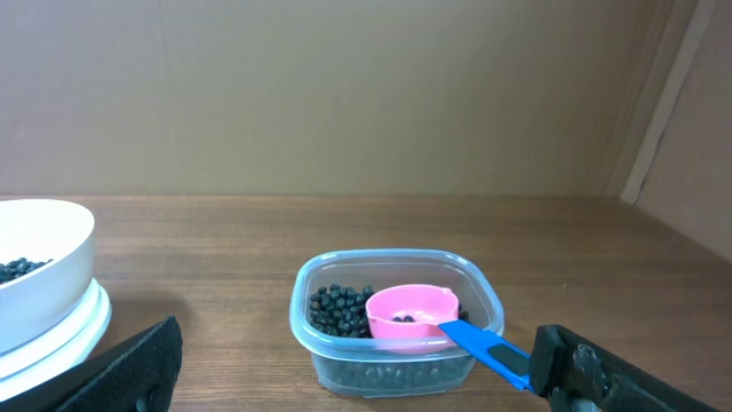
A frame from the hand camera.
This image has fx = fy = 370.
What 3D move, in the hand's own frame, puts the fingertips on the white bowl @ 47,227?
30.1 cm left, 9.3 cm down, 23.5 cm forward.
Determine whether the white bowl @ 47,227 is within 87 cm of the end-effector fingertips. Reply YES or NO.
YES.
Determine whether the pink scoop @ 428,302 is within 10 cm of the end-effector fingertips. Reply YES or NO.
NO.
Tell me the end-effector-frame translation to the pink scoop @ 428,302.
5.7 cm right, 14.1 cm down, 18.8 cm forward.
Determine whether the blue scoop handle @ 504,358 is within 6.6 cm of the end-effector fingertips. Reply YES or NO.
NO.
